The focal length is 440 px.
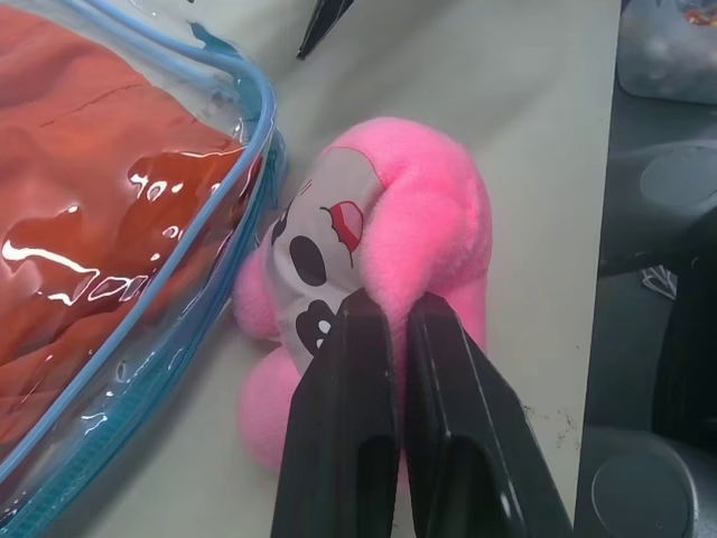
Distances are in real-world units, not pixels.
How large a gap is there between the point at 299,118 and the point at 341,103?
0.02 meters

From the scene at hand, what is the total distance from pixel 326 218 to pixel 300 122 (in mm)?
106

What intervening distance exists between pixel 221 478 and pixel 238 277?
67 mm

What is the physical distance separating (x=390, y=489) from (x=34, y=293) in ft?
0.43

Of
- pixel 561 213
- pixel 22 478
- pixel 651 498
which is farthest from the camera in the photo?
pixel 651 498

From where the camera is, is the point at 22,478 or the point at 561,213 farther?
the point at 561,213

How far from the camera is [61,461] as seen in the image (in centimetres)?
13.1

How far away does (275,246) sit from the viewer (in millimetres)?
123

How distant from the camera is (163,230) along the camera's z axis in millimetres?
144

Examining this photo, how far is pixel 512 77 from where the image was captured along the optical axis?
0.675ft

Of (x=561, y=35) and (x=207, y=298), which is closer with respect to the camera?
(x=207, y=298)

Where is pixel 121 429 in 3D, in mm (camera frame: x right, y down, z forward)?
(-76, 51, 141)

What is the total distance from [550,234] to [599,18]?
0.418ft

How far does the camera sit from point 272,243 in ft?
0.41

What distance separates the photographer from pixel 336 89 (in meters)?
0.21

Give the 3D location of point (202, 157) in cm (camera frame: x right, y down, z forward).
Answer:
(-5.3, -3.9, 15.1)

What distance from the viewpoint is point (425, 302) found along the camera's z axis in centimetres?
8.3

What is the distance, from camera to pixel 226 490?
0.14 m

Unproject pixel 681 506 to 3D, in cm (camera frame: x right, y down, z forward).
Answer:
(17.2, 12.5, 23.1)

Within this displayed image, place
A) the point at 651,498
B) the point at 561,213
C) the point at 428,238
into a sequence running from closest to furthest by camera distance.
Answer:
the point at 428,238 → the point at 561,213 → the point at 651,498

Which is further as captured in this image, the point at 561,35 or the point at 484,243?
the point at 561,35

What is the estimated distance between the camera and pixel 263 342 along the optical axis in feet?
0.52

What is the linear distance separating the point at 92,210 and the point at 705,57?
1130mm
